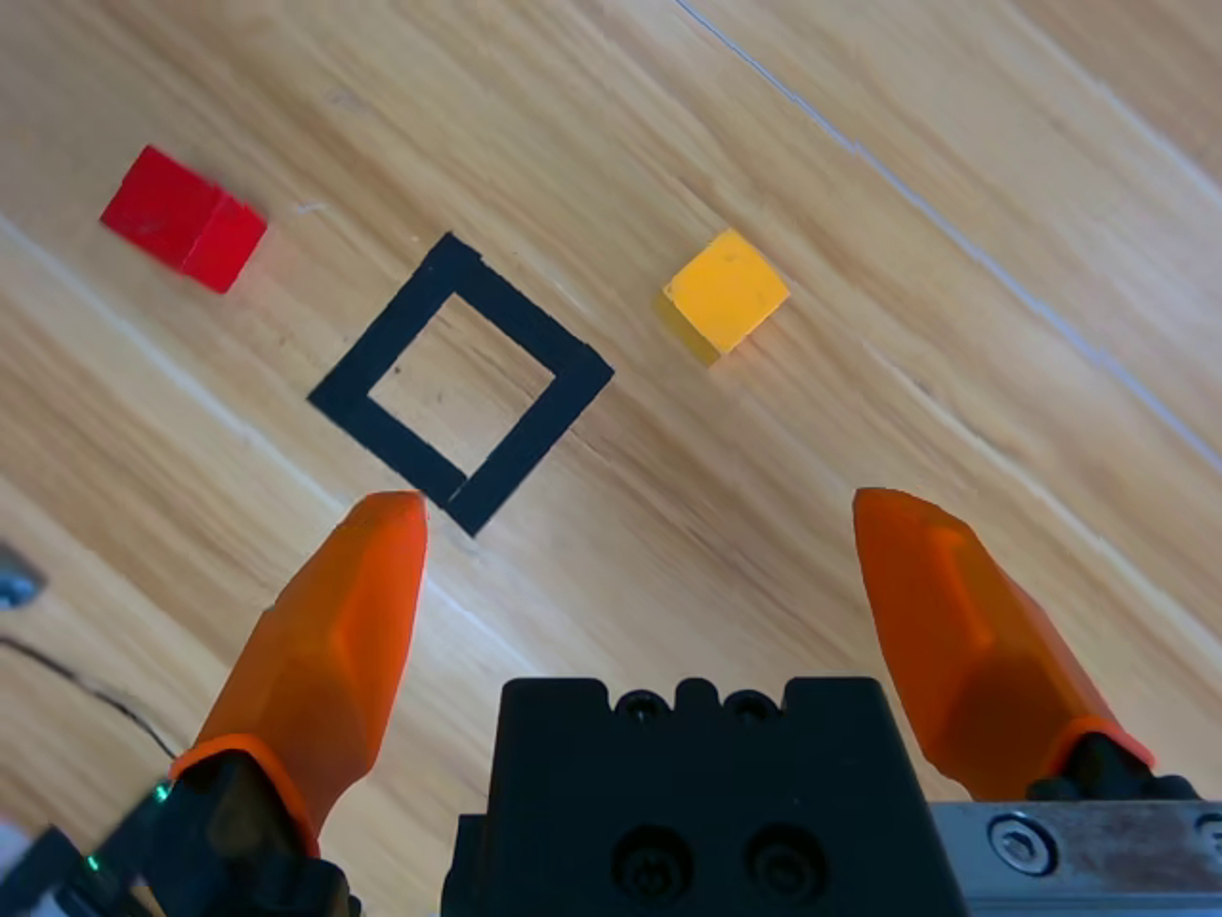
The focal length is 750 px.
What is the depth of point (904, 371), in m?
0.353
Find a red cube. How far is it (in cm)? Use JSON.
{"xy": [167, 209], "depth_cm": 30.6}
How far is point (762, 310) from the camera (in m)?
0.314
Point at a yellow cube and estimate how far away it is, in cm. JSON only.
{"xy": [728, 291], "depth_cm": 31.3}
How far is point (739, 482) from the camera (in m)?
0.352
